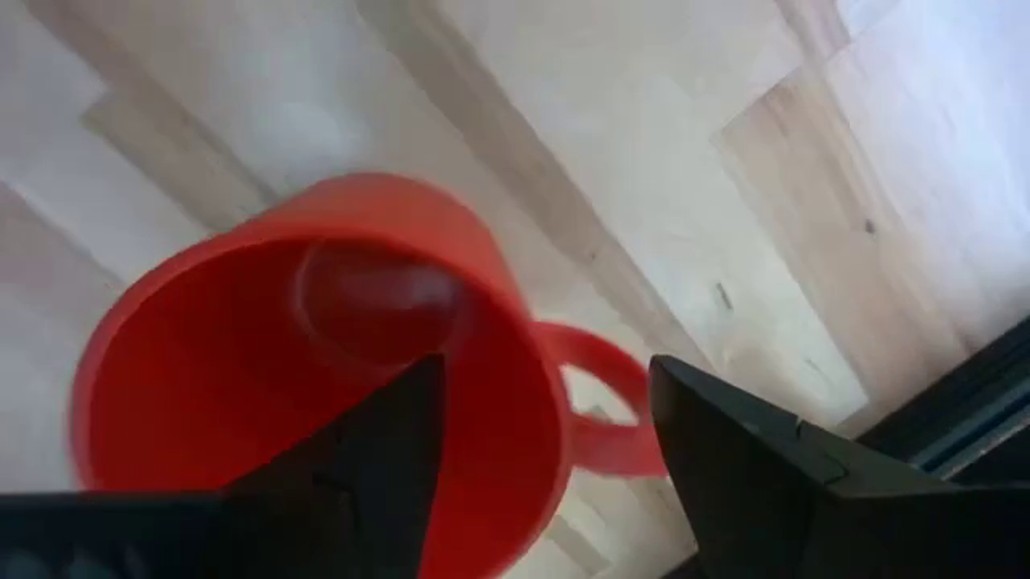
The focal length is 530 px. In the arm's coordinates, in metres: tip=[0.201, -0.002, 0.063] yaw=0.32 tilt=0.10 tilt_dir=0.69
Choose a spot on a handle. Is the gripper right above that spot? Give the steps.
Handle: at (570, 346)
Where the gripper would land: (524, 271)
Error right in the image ≈ 0.014 m
Error up in the image ≈ -0.022 m
Image right, in the arm's axes = (cos(yaw), sin(yaw)) = (cos(0.32), sin(0.32)) = (0.949, 0.315)
Image up, in the arm's axes = (-sin(yaw), cos(yaw)) = (-0.315, 0.949)
Move = error right × image right + error up × image up = 0.014 × (0.949, 0.315) + (-0.022) × (-0.315, 0.949) = (0.020, -0.016) m
Goal = tip + move = (0.201, -0.002) + (0.020, -0.016) = (0.221, -0.018) m
Length of the move = √(0.020² + (-0.016)²) = 0.026 m
Lined up (within 0.02 m)? 0.026 ≥ 0.02, so no
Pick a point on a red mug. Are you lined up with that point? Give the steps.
Red mug: at (237, 353)
Where the gripper would land: (524, 271)
Error right in the image ≈ -0.086 m
Error up in the image ≈ -0.012 m
Image right, in the arm's axes = (cos(yaw), sin(yaw)) = (cos(0.32), sin(0.32)) = (0.949, 0.315)
Image up, in the arm's axes = (-sin(yaw), cos(yaw)) = (-0.315, 0.949)
Move = error right × image right + error up × image up = -0.086 × (0.949, 0.315) + (-0.012) × (-0.315, 0.949) = (-0.078, -0.038) m
Goal = tip + move = (0.201, -0.002) + (-0.078, -0.038) = (0.123, -0.040) m
Length of the move = √((-0.078)² + (-0.038)²) = 0.087 m
Lined up (within 0.02 m)? 0.087 ≥ 0.02, so no
